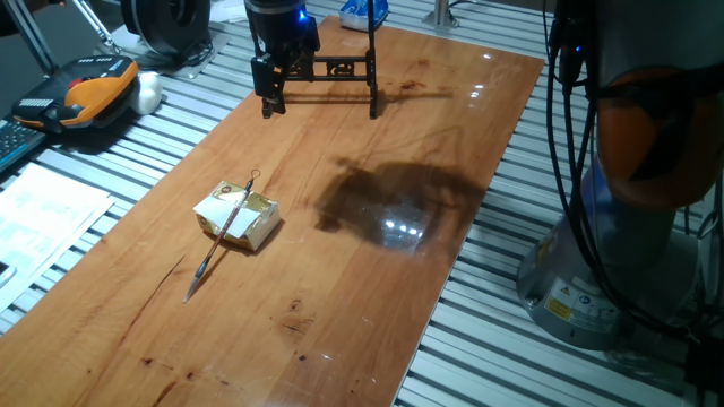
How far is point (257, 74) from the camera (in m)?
0.736
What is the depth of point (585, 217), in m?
0.675
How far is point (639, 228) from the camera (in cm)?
64.5
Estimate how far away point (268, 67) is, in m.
0.725
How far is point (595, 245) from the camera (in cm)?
66.2
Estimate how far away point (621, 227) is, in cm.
65.1
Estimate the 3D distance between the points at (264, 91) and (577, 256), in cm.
49.0
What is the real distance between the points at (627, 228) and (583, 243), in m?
0.055
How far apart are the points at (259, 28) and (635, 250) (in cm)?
57.1
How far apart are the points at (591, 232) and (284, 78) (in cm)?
47.3
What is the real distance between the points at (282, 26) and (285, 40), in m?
0.021
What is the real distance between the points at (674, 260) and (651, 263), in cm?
3.6
